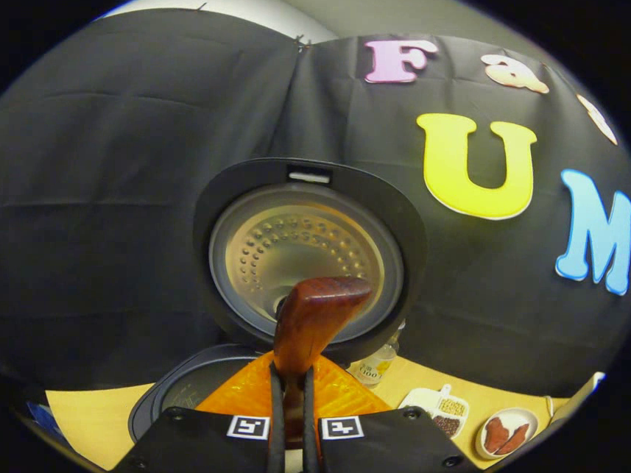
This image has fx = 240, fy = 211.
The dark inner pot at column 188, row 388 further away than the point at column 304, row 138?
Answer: No.
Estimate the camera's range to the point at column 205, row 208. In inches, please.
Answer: I'd say 8.1 inches.
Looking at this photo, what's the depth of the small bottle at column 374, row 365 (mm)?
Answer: Maybe 396 millimeters.
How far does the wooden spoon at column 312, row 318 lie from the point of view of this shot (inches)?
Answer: The depth is 3.0 inches.
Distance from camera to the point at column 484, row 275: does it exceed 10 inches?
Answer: Yes.
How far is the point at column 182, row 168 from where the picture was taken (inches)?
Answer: I'd say 24.5 inches.
